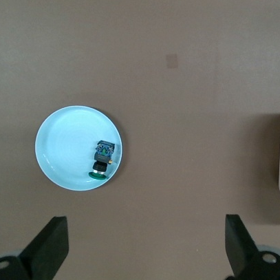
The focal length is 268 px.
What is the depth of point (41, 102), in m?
0.571
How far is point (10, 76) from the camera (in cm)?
56.5
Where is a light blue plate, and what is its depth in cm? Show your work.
Pixel: (63, 147)
Edges: (35, 148), (122, 148)
Apparent size = 122 − 35 = 87 px
Actual size ≈ 18.3 cm
Depth = focal length × actual size / apparent size = 268 × 18.3 / 87 = 56.4 cm
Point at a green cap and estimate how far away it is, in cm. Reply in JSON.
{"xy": [102, 157], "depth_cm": 55.5}
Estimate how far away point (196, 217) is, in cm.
59.9
